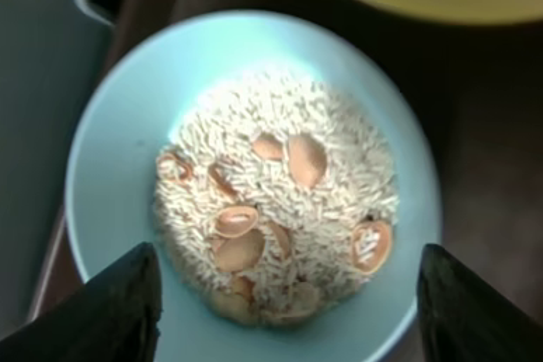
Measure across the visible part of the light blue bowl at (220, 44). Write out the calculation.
Real span ≈ 12.3 cm
Opposite edges: (66, 192), (438, 192)
Span in the image = 438 - 66 = 372 px
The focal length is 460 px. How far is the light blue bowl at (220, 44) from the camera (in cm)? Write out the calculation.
Depth = focal length · real span / span in the image = 460 · 12.3 / 372 = 15.2 cm
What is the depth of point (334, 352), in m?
0.144
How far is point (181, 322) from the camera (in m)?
0.164
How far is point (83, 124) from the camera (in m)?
0.154
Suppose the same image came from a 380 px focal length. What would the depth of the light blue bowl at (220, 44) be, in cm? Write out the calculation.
Depth = focal length · real span / span in the image = 380 · 12.3 / 372 = 12.6 cm
